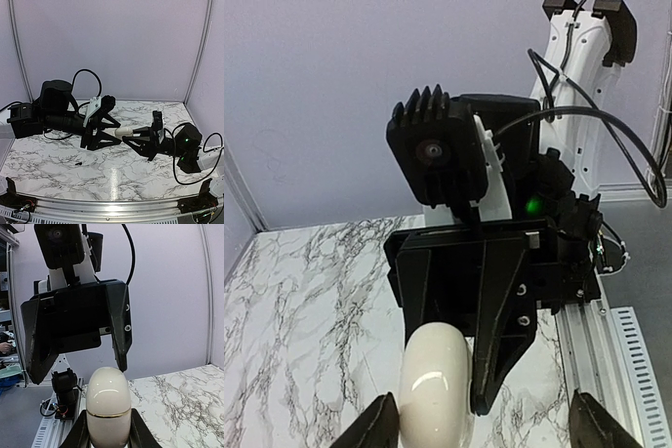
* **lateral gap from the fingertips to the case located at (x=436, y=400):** 0.015 m to the left
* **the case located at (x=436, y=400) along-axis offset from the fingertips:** 0.005 m
